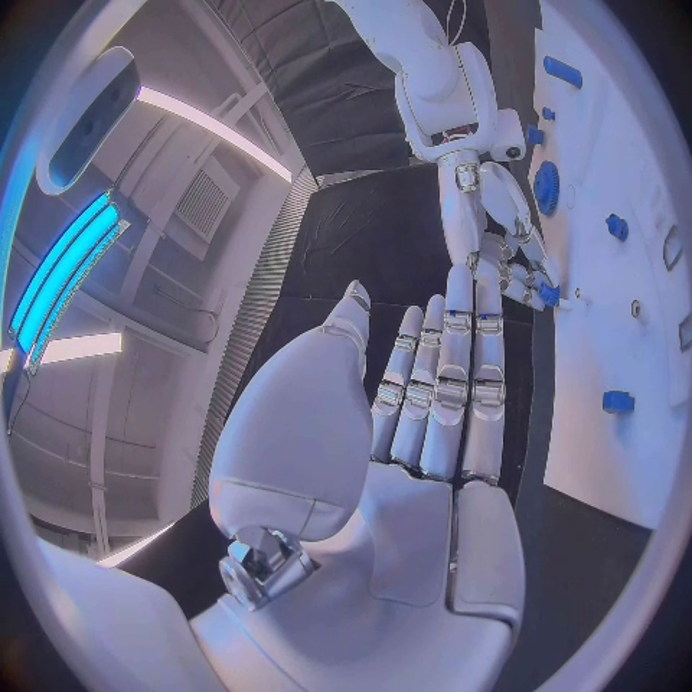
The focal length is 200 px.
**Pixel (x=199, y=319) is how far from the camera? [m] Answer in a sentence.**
The range from the camera to pixel (x=199, y=319) is 1.59 m.

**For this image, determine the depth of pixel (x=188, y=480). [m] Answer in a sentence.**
The depth of pixel (x=188, y=480) is 1.18 m.

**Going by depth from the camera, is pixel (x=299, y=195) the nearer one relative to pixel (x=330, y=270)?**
no

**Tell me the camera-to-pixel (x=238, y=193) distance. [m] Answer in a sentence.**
Pixel (x=238, y=193) appears at a camera distance of 1.74 m.

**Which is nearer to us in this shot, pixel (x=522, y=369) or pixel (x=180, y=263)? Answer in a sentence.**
In the comparison between pixel (x=522, y=369) and pixel (x=180, y=263), the closer to the camera is pixel (x=522, y=369).

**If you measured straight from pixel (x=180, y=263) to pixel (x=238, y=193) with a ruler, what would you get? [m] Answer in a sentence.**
The actual distance between pixel (x=180, y=263) and pixel (x=238, y=193) is close to 0.90 m.

